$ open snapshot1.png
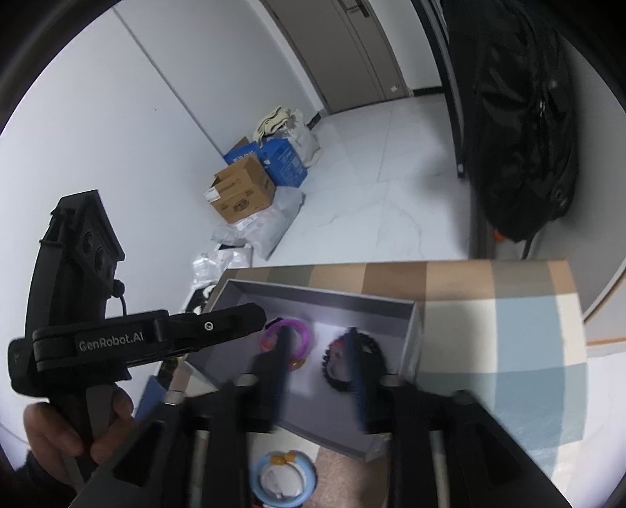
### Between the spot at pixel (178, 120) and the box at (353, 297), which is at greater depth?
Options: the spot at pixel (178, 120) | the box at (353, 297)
the spot at pixel (178, 120)

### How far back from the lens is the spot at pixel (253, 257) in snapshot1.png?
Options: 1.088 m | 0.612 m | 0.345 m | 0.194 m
1.088 m

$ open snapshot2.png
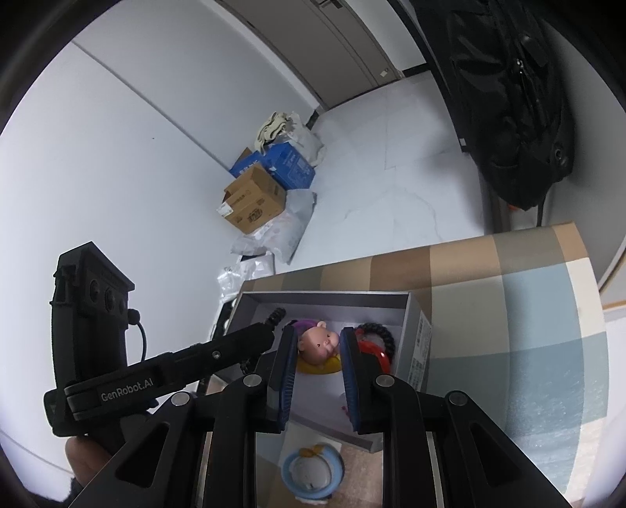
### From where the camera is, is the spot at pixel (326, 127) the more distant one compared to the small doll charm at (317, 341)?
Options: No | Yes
Yes

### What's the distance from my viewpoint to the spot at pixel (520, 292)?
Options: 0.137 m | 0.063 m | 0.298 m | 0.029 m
0.137 m

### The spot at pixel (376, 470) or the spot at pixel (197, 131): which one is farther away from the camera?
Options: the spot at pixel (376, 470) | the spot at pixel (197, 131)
the spot at pixel (197, 131)

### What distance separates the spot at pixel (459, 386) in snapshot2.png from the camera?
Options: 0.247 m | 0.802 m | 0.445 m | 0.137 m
0.137 m

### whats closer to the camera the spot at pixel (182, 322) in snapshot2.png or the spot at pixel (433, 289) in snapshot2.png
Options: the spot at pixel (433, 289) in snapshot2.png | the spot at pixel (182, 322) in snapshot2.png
the spot at pixel (433, 289) in snapshot2.png

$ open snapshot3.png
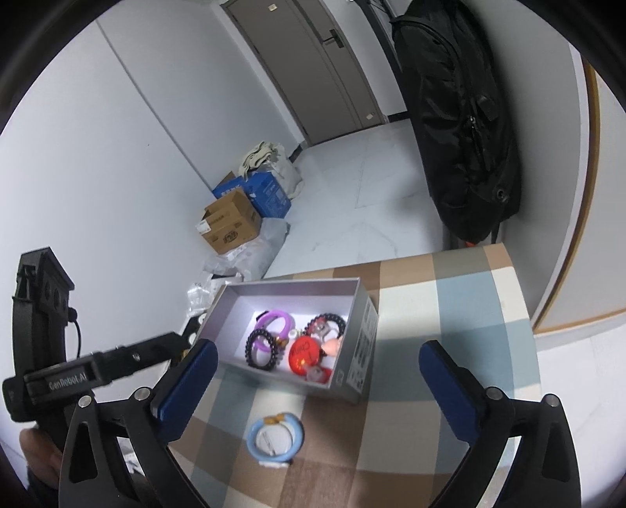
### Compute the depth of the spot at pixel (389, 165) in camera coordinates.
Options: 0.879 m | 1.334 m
1.334 m

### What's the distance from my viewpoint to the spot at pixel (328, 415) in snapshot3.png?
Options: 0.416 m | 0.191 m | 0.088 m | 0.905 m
0.191 m

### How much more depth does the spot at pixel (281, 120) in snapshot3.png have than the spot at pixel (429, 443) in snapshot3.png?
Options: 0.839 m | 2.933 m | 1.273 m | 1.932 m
1.932 m

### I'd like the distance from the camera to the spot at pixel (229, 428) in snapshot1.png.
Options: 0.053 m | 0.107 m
0.053 m

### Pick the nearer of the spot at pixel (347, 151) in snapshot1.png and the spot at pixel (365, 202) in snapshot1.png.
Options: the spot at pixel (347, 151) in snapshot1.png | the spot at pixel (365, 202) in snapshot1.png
the spot at pixel (365, 202) in snapshot1.png

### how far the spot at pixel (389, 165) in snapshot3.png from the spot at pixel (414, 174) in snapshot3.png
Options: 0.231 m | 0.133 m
0.231 m

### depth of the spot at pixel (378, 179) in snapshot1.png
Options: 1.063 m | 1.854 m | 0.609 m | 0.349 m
1.063 m

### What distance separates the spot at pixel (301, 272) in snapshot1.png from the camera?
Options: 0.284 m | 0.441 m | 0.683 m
0.284 m

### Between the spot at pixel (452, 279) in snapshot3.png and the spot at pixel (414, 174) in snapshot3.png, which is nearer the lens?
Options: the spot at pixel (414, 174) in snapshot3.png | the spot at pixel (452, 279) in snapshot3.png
the spot at pixel (452, 279) in snapshot3.png

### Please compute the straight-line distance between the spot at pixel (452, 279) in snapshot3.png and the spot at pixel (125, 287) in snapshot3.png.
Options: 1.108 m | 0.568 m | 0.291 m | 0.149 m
1.108 m

